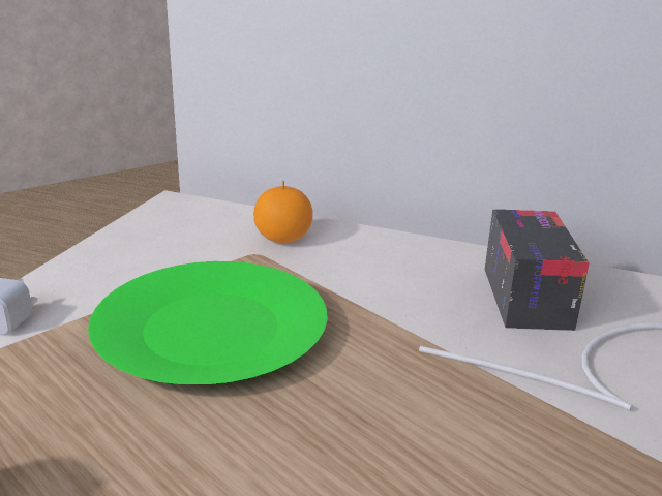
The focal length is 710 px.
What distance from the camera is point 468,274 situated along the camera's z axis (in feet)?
2.648

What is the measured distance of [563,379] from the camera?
2.069 feet

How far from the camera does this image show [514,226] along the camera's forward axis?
2.432ft

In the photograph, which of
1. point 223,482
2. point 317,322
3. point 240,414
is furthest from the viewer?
point 317,322

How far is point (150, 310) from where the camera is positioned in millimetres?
705

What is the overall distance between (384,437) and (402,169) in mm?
459

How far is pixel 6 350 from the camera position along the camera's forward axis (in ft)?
2.123

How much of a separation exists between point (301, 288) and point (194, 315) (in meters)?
0.110

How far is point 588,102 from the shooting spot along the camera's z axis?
2.698ft

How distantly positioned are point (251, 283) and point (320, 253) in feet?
0.399

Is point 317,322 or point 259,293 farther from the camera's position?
point 259,293

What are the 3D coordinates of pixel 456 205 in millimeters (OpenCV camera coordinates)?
(164, -56, 930)

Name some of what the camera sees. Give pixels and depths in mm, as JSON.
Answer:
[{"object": "box", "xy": [535, 270], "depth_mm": 676}, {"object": "plug", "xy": [1, 306], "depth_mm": 654}, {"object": "plate", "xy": [207, 322], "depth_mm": 691}]

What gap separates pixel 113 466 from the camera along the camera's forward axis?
1.705 ft

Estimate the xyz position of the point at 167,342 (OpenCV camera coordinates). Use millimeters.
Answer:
(-151, 87, 658)

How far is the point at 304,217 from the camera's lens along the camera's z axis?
2.756 ft

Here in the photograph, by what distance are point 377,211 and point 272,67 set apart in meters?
0.236

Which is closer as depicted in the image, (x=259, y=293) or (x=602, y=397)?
(x=602, y=397)
